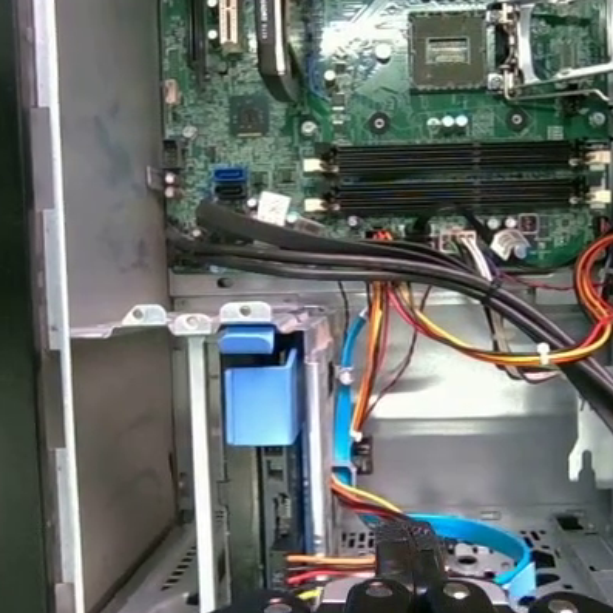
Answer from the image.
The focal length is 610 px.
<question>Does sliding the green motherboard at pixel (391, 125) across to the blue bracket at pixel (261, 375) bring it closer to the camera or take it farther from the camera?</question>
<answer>closer</answer>
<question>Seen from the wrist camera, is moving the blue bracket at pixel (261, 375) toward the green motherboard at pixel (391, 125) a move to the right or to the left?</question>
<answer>right</answer>
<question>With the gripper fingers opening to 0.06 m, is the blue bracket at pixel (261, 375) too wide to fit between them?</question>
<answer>No.</answer>
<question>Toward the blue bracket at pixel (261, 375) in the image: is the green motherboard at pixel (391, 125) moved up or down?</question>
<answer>down</answer>
